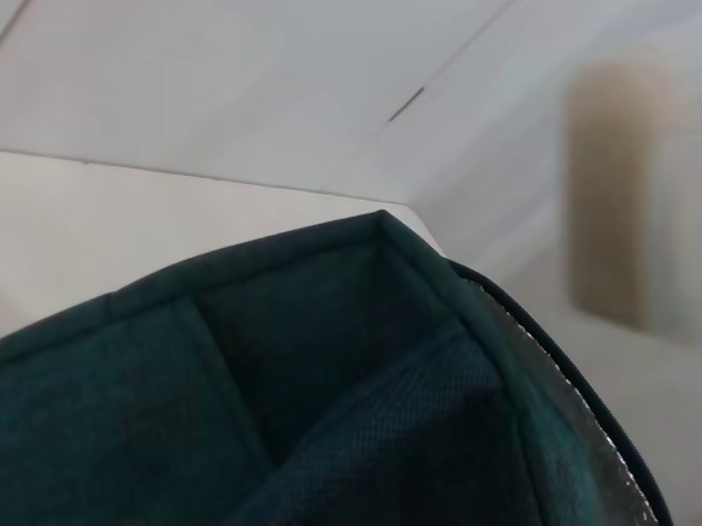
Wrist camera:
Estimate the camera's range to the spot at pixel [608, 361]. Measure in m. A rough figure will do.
1.37 m, roughly.
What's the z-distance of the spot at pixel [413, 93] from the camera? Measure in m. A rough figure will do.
Roughly 0.64 m.
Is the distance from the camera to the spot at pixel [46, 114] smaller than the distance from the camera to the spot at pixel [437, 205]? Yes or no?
yes
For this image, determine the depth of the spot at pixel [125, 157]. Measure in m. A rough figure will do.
It's 0.50 m away.
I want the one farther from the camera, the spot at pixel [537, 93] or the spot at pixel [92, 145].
The spot at pixel [537, 93] is the farther one.
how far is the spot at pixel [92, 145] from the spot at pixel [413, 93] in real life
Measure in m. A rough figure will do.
Approximately 0.29 m.
